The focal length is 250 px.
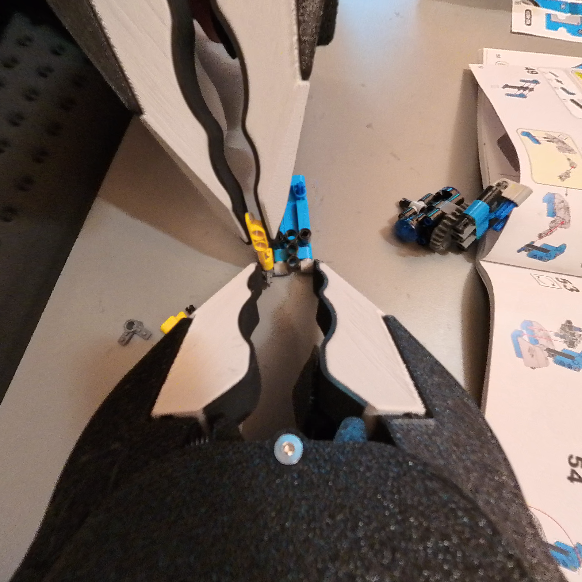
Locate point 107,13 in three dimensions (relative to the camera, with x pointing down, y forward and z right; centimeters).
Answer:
(-8.6, 7.6, -5.7)

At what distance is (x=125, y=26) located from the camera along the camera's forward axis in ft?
0.256

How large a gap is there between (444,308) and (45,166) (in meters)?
0.261

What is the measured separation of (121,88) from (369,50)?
212 mm

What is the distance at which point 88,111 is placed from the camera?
0.170 m

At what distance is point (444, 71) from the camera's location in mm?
195

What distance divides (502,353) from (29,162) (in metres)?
0.296

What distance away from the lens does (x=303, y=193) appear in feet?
0.510

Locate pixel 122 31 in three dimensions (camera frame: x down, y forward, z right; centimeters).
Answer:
(-8.3, 7.9, -5.4)

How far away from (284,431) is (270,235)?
3.98 inches

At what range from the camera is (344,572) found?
0.037 metres

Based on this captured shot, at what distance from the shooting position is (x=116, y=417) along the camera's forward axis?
0.061 m

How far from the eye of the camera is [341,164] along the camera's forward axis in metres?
0.175

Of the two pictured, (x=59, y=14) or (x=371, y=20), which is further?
(x=371, y=20)

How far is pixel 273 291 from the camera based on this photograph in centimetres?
15.1

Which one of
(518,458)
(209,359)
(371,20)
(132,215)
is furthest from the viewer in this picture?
(371,20)

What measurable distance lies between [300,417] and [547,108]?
243mm

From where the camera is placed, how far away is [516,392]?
124mm

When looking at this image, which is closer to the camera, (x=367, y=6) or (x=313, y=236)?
(x=313, y=236)

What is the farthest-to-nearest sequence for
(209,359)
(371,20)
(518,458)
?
(371,20), (518,458), (209,359)

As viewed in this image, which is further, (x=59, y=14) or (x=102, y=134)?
(x=102, y=134)

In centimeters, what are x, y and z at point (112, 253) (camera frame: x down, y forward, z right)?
(-2.4, 16.1, -11.6)

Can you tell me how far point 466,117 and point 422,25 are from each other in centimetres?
10.1
